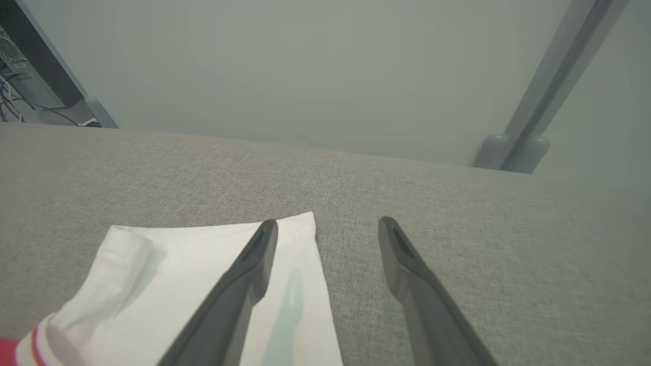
What depth would a depth sensor at the camera report for the surface at (154, 282)? Measure in centimeters.
around 15.0 centimetres

How far off is the surface at (253, 218) from whoever took this picture? Measure in centimeters.
around 18.7 centimetres

Tell me whether the surface at (246, 271) is closer to the camera than the surface at (461, 279). Reply YES or NO.
YES

Which one is farther, camera-wise: the surface at (56, 34) or the surface at (498, 85)?
the surface at (56, 34)

